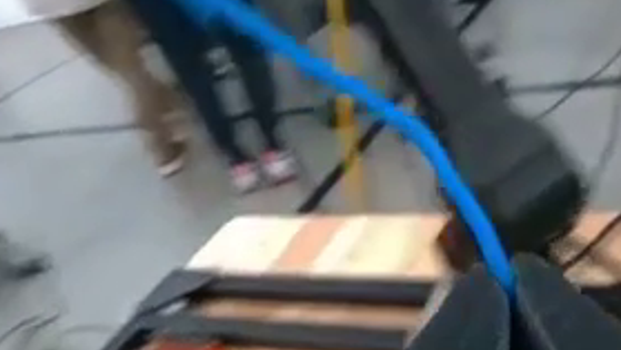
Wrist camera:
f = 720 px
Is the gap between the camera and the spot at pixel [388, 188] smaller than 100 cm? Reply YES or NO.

NO

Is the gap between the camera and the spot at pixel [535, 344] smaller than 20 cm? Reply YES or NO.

YES

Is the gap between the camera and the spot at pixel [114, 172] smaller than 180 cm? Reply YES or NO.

NO

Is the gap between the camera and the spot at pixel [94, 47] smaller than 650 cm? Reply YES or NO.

YES

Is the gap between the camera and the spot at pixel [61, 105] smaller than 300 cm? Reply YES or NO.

NO

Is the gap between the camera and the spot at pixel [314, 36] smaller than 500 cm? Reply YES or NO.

YES

